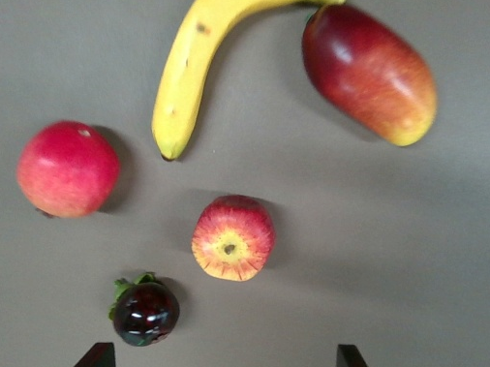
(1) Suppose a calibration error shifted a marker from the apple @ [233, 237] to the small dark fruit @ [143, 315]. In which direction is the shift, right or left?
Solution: left
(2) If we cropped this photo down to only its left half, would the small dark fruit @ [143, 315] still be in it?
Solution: yes
